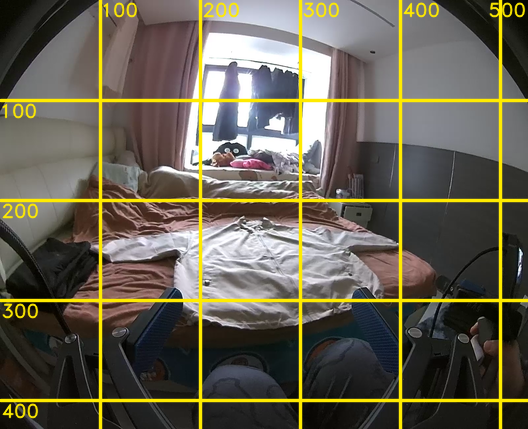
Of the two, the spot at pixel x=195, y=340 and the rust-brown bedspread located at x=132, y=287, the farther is the rust-brown bedspread located at x=132, y=287.
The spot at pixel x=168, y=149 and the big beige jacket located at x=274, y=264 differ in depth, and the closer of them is the big beige jacket located at x=274, y=264.
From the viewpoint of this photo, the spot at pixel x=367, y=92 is 6 ft away.
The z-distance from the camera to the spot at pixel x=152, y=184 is 4 ft.
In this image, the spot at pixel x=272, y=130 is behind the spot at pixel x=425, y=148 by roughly 5 ft.
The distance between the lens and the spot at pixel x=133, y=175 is 4 ft.
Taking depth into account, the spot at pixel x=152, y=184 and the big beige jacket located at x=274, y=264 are 4 ft apart.
